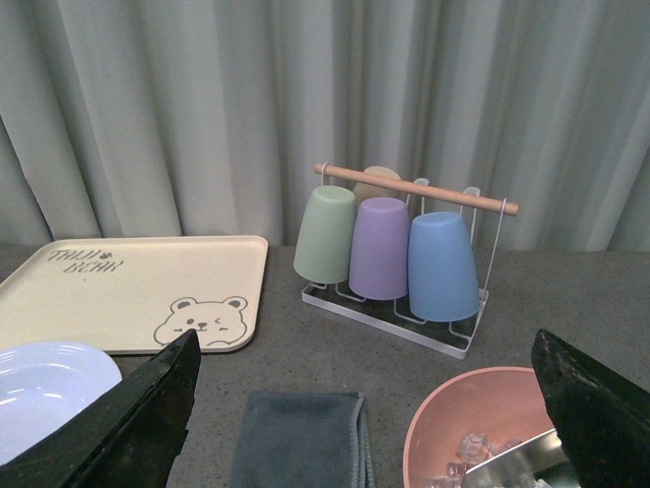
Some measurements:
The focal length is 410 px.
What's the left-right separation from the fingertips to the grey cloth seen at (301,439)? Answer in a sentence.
The side-to-side move that centers the gripper on the grey cloth seen at (301,439) is 31 mm left.
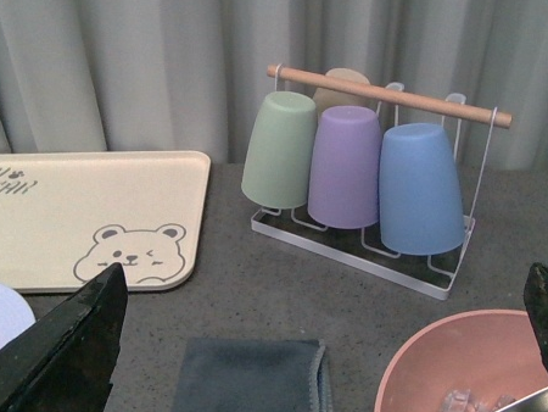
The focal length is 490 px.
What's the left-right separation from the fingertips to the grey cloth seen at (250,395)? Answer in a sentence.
The side-to-side move that centers the gripper on the grey cloth seen at (250,395) is 29 mm left.
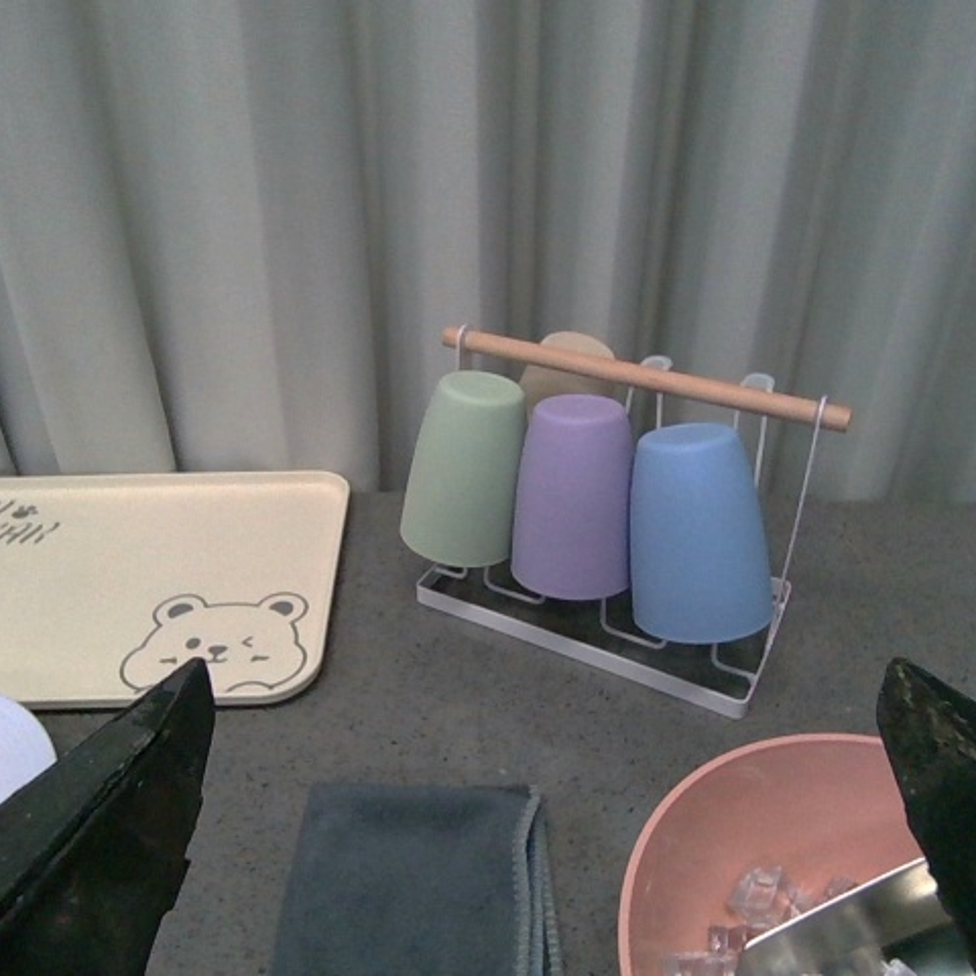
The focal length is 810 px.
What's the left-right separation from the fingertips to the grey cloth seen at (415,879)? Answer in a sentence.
The side-to-side move that centers the gripper on the grey cloth seen at (415,879) is 31 mm left.
